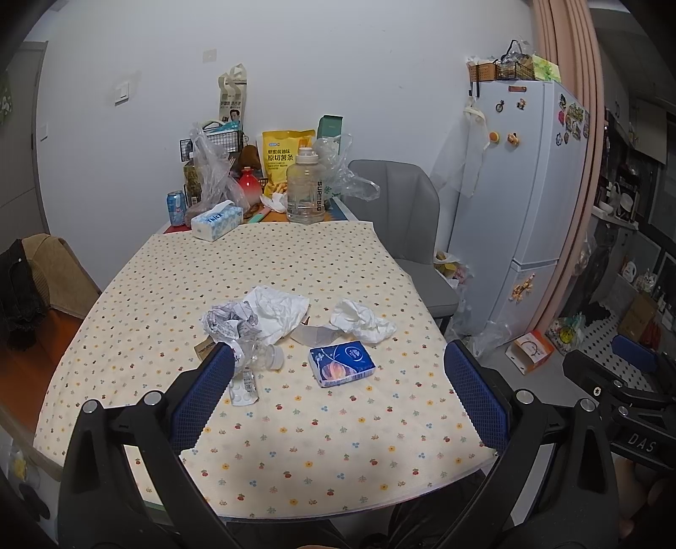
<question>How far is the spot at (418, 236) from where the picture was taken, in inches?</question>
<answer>roughly 47 inches</answer>
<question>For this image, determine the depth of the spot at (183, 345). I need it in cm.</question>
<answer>roughly 34 centimeters</answer>
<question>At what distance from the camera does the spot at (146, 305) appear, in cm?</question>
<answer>roughly 40 centimeters</answer>
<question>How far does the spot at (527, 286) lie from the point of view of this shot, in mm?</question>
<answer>roughly 1063 millimeters</answer>
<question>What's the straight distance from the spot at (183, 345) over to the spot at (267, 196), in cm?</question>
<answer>roughly 73 centimeters</answer>
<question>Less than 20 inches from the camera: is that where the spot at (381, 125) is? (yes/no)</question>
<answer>no</answer>
